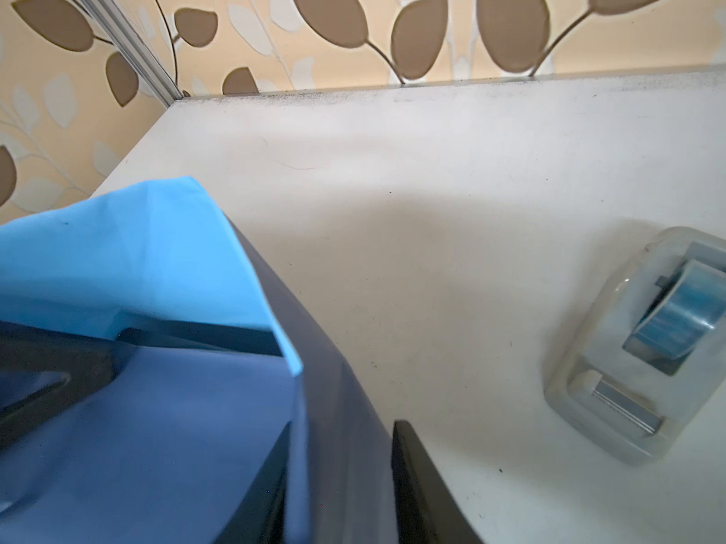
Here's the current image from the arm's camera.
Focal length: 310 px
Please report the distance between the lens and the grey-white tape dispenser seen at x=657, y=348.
0.167 meters
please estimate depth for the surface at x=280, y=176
0.392 meters
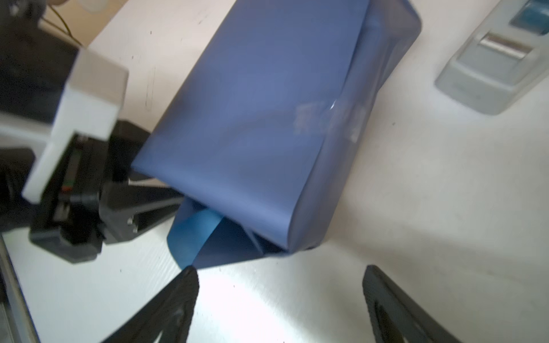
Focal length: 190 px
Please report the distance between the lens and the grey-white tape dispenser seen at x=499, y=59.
0.128 meters
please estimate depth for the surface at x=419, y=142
0.161 meters
